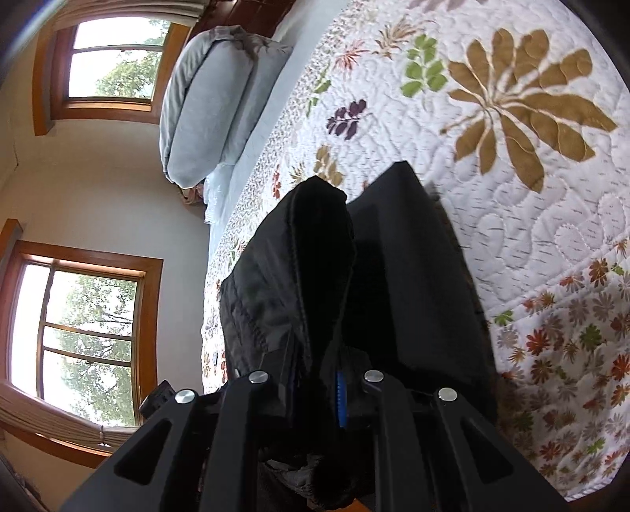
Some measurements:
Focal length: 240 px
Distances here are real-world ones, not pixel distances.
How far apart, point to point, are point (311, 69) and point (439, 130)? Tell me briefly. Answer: The distance of point (311, 69) from point (439, 130) is about 45.3 cm.
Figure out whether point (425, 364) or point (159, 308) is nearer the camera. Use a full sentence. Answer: Of point (425, 364) and point (159, 308), the one nearer the lens is point (425, 364).
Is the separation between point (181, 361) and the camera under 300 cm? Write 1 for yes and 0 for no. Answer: 1
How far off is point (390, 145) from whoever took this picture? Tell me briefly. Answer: The camera sees point (390, 145) at a depth of 19.9 cm.
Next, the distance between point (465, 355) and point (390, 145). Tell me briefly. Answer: The distance from point (465, 355) to point (390, 145) is 18.9 cm.
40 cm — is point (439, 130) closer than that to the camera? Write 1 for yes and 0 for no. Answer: 1
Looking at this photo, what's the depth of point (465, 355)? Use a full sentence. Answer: Relative to the camera, point (465, 355) sits at a depth of 9.0 cm.
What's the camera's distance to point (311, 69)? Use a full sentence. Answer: From the viewpoint of this photo, point (311, 69) is 41.6 cm away.
